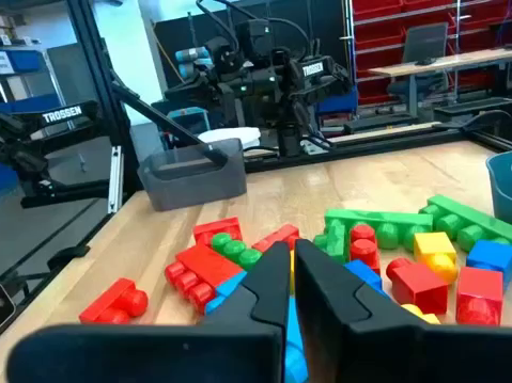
(1) If this photo were rotated a quarter turn anticlockwise, which part would the yellow block seen at (434,250) end up in, bottom or top? Return JSON.
Solution: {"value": "top"}
(2) Within the frame, could more equal-width items be lined up side by side to the right of the red block seen at (480,283) than to its left? Return JSON.
Solution: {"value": "no"}
(3) If the gripper ignored the item closer to the image's bottom edge, which of the long green block seen at (470,225) or the red block seen at (480,283) would it pick? Return JSON.
Solution: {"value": "the long green block"}
(4) If the red block seen at (480,283) were moved farther out on its current side of the gripper, which way would it go in the image, left or right? Return JSON.
Solution: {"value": "right"}
